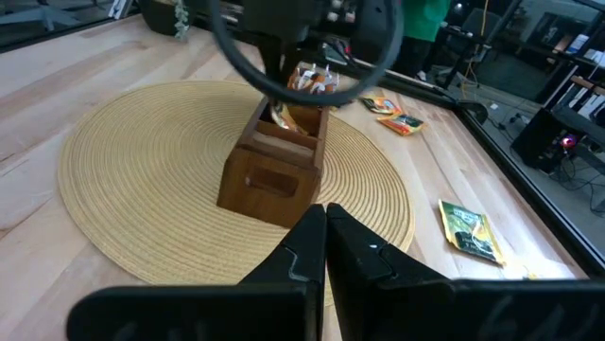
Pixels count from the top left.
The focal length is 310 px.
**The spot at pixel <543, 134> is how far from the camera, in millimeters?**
About 3014mm.

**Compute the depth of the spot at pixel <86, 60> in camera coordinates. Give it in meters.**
About 0.406m.

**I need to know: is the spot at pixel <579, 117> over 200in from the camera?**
No.

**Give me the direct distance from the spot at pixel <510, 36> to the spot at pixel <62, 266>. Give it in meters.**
About 5.531m.

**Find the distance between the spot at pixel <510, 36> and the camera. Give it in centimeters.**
About 431.2cm.

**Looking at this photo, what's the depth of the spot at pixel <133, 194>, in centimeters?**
About 24.9cm.

